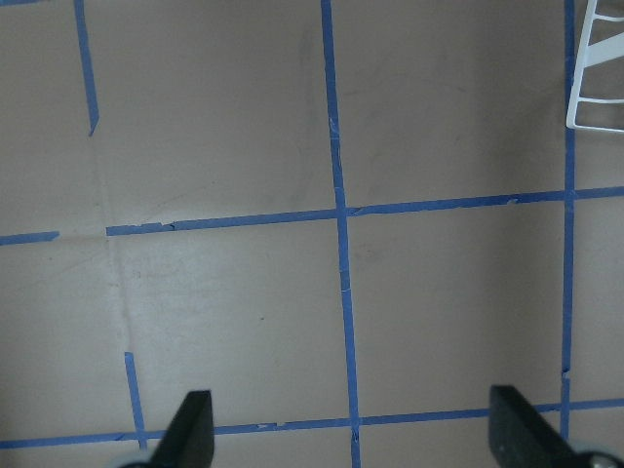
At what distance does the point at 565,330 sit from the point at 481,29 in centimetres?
32.9

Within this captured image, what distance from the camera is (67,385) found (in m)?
0.512

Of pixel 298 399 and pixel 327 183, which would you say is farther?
pixel 298 399

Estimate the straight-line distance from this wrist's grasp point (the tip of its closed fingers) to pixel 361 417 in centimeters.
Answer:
38.7

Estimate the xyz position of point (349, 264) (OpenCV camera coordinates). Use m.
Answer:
(0.038, 0.033, 0.486)

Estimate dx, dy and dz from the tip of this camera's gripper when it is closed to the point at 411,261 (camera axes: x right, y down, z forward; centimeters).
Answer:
(9.3, -2.8, 32.4)

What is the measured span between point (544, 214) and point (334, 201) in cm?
22.0

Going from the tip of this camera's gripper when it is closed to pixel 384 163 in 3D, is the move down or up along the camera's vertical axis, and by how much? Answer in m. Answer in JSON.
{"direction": "up", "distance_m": 0.131}

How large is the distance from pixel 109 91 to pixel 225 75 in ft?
0.391

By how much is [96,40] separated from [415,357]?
0.469 m

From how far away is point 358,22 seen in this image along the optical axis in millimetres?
445

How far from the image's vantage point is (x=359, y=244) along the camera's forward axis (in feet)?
1.581

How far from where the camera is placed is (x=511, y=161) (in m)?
0.466

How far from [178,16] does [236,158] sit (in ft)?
0.486

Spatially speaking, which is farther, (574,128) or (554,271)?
(554,271)

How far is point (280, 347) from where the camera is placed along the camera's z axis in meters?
0.502

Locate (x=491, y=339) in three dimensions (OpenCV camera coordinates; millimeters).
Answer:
(195, 116, 498)

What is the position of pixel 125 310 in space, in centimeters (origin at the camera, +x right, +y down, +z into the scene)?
(-20.6, 8.4, 49.6)

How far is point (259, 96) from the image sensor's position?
1.502 feet

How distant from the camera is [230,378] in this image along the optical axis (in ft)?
1.668

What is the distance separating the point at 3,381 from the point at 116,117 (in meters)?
0.328

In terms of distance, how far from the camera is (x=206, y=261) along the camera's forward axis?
486 millimetres

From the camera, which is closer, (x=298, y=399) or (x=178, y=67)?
(x=178, y=67)

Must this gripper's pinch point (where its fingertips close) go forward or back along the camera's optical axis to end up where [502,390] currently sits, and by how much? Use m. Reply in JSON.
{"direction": "back", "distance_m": 0.022}

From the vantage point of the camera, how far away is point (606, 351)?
1.635 ft
